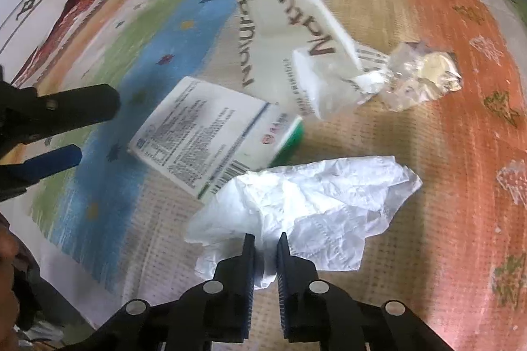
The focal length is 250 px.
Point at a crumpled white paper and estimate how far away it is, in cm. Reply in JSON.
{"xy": [315, 203], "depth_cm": 11.9}
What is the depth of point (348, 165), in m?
0.118
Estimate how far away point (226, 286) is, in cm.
7.8
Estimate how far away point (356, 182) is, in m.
0.119
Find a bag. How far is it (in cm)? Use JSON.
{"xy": [287, 25], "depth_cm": 13.6}
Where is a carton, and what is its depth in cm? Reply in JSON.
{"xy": [206, 135], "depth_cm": 14.3}
